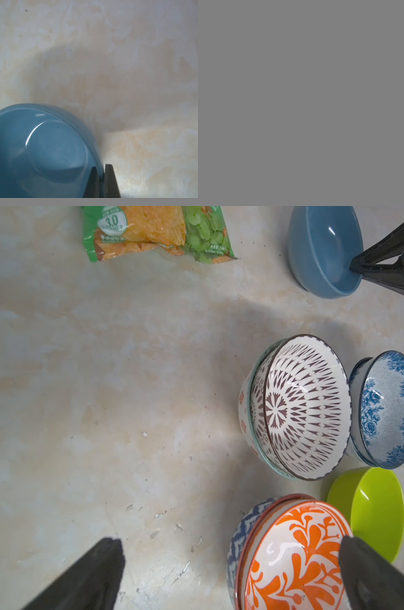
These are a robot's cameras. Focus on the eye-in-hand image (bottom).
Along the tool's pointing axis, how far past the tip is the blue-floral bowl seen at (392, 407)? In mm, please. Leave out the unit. 195
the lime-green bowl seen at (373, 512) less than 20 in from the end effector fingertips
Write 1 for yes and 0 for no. 1
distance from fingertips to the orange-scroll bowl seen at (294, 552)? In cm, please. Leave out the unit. 17.7
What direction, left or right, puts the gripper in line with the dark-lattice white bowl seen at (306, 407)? right
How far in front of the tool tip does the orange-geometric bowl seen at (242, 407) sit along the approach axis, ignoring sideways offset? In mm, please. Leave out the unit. 114
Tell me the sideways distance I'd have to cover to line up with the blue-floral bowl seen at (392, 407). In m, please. right 0.208
